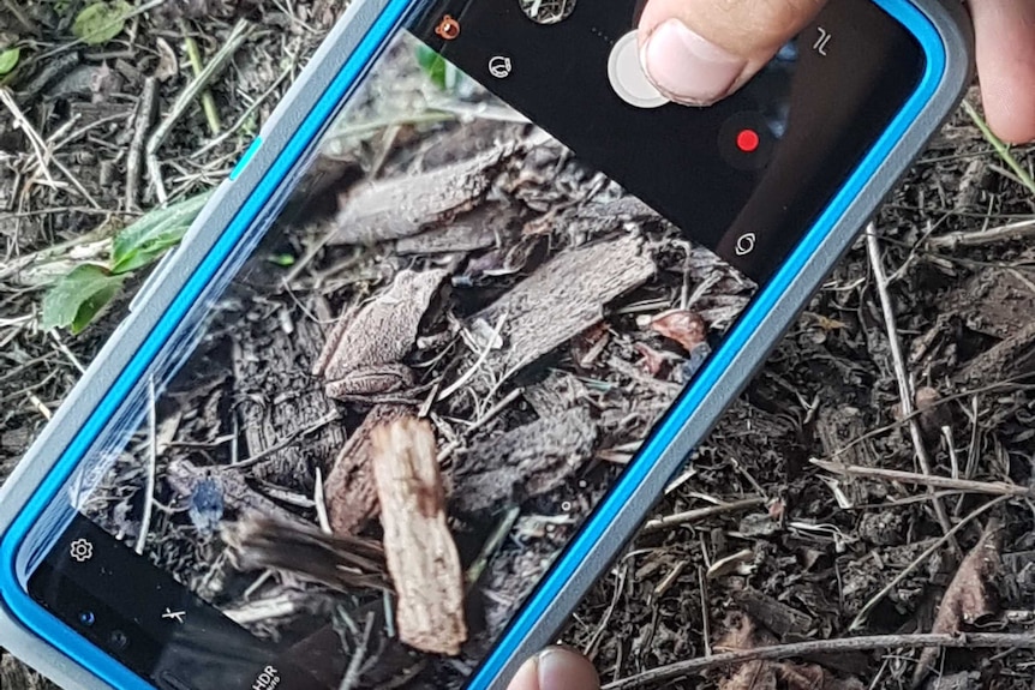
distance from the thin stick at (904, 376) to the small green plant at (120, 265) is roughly nineteen centimetres
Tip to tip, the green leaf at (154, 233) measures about three centimetres.
